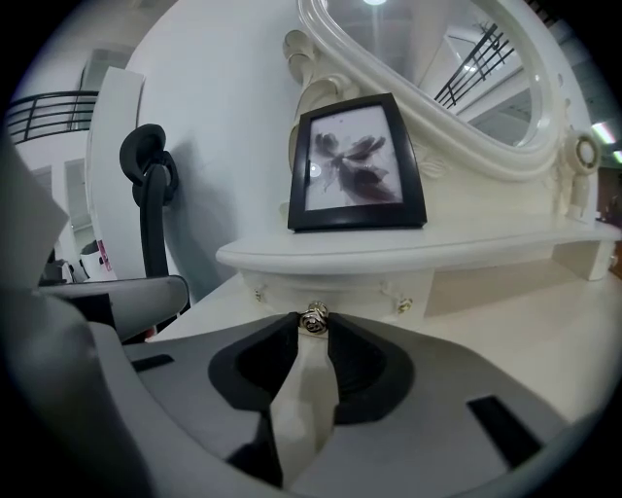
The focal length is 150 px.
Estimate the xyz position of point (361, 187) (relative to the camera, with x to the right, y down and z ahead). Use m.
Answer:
(0.039, -0.047, 0.112)

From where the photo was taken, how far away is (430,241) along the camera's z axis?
7.5cm

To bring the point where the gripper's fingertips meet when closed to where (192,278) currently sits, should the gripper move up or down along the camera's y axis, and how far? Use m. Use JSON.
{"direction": "down", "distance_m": 0.068}

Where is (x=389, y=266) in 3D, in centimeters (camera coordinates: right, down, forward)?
(4.1, 1.1, 7.3)

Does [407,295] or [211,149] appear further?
[211,149]

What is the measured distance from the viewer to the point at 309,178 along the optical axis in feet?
0.438

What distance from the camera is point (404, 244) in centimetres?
7.8

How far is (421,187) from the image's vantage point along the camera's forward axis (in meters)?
0.091

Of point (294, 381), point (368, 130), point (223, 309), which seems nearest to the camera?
point (294, 381)

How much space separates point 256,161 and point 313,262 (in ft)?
0.840

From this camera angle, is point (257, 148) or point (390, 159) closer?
point (390, 159)

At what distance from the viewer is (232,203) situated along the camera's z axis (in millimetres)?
289

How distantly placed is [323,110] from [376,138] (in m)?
0.082

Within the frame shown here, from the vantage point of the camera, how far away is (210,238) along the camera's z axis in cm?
34.4

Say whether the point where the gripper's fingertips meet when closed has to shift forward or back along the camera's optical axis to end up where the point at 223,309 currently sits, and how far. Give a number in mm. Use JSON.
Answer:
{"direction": "forward", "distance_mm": 74}

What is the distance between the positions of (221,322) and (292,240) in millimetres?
148

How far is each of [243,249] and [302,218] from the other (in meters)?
0.057

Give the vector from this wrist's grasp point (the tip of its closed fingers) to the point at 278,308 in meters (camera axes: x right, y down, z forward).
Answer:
(-0.025, 0.005, 0.020)

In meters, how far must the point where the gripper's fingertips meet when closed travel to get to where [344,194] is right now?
0.102

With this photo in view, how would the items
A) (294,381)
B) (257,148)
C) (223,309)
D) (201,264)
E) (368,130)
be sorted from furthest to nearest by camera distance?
(201,264) > (257,148) > (223,309) > (368,130) > (294,381)

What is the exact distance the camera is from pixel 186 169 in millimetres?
301

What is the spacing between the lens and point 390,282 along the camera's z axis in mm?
106

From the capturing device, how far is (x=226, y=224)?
0.311m

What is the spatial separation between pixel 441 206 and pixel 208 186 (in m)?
0.452

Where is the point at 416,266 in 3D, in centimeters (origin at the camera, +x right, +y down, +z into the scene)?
(5.6, 1.2, 7.0)

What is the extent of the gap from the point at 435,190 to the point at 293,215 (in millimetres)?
181

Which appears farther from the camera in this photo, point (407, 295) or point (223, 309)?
point (223, 309)
